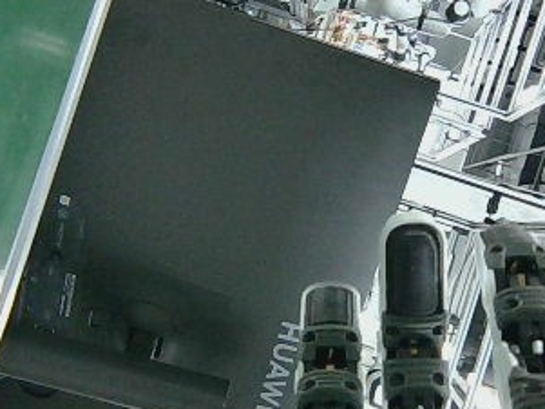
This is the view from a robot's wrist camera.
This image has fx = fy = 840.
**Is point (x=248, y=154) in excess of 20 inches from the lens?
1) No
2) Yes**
2

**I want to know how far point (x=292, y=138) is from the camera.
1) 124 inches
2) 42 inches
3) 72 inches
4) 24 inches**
4

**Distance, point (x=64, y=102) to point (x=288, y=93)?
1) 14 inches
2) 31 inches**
1

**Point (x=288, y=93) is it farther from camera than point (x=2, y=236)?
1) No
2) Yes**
2

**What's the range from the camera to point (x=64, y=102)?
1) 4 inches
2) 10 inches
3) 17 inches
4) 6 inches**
2

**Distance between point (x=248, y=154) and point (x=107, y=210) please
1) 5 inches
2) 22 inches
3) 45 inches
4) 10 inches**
1

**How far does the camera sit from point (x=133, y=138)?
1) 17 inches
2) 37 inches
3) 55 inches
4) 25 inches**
4

